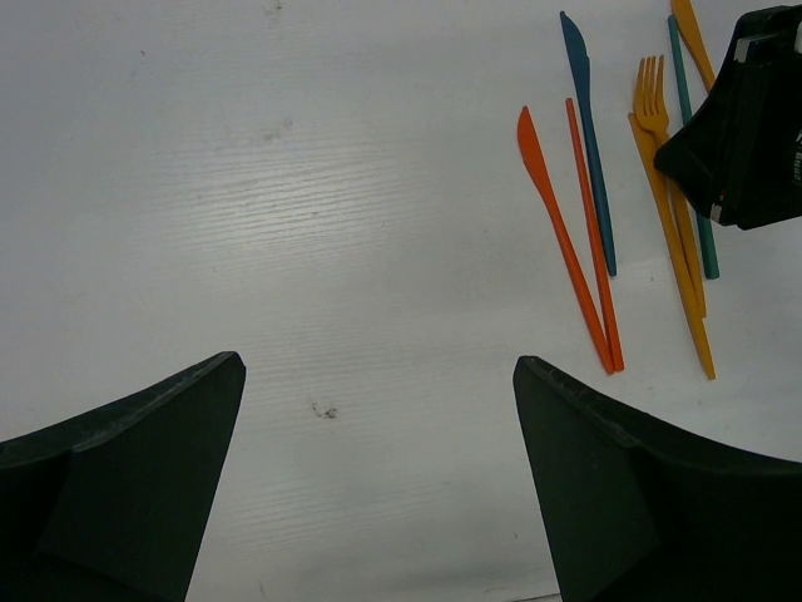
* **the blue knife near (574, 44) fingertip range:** 30.0 cm
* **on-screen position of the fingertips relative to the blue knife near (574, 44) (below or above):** below
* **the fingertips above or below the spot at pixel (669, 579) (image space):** above
